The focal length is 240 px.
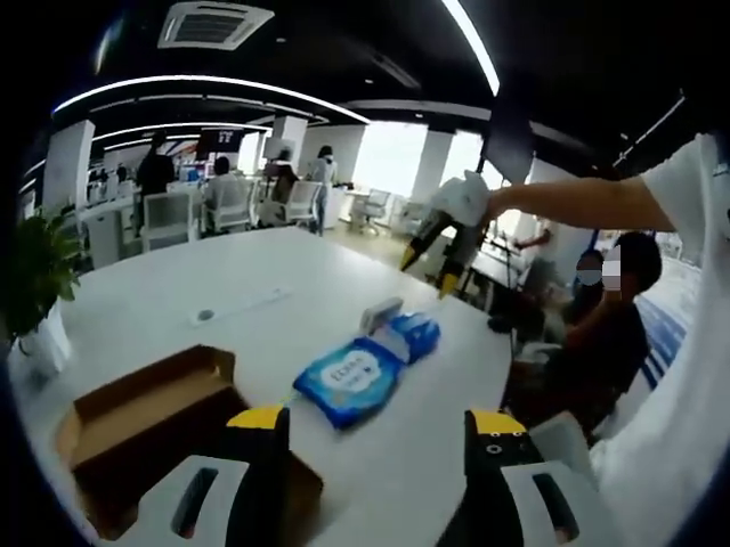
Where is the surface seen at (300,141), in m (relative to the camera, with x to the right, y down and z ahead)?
(-1.976, -4.026, 5.064)

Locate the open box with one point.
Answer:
[147, 423]

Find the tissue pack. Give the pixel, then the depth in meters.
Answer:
(413, 337), 0.496 meters

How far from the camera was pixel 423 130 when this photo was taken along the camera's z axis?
405.9 centimetres

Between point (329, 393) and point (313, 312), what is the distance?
27.7 centimetres

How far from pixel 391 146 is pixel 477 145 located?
1.832 m

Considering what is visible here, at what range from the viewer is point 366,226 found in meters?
4.660

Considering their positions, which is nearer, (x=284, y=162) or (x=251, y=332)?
(x=251, y=332)

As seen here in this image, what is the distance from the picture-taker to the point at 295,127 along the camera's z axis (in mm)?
4723

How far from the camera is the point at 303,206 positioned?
9.547 feet

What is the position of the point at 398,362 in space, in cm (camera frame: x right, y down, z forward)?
(4.0, 12.1, 43.0)

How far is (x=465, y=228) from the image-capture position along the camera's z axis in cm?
34.5

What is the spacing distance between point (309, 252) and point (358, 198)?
156.42 inches

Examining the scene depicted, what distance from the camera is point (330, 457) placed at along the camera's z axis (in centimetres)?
27.3

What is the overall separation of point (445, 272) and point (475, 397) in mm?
262

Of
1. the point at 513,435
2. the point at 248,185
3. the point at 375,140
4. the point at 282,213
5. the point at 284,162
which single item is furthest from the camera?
the point at 375,140

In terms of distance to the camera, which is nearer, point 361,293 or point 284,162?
point 361,293

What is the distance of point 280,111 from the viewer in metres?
4.360

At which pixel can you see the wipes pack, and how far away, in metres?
(348, 376), 0.367 metres

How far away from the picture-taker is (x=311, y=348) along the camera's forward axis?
1.515 ft
